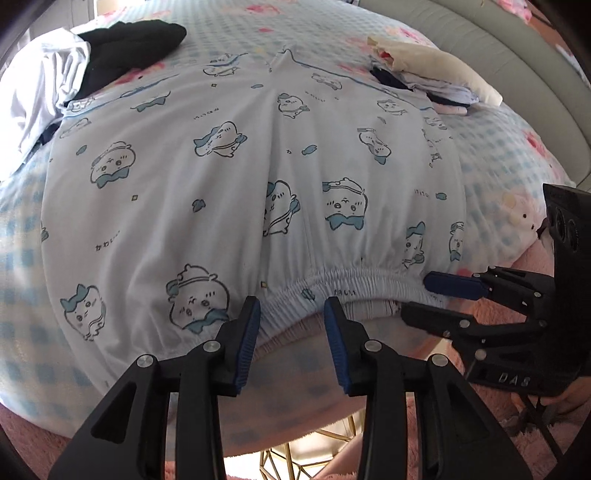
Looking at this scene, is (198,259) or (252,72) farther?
(252,72)

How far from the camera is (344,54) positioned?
0.326 metres

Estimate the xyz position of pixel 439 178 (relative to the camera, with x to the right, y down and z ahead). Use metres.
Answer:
(0.147, -0.065, 0.181)

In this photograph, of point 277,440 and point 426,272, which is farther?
point 426,272

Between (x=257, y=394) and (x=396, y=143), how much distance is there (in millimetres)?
231

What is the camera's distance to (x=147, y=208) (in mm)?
113

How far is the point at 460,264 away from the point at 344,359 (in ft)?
0.545

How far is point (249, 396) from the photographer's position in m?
0.106

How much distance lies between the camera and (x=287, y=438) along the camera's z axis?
0.116 metres

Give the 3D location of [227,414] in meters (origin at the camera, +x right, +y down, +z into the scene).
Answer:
(-0.035, 0.096, 0.100)

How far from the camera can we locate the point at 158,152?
5.19 inches

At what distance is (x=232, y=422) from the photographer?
0.326 feet

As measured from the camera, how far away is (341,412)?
0.422 feet

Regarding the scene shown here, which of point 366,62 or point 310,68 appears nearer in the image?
point 310,68

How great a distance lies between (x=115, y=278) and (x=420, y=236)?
0.206m

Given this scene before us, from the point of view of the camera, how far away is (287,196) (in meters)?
0.137

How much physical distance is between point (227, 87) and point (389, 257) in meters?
0.206

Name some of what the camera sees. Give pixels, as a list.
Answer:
- blue-checked sheet (22, 266)
- grey headboard (517, 67)
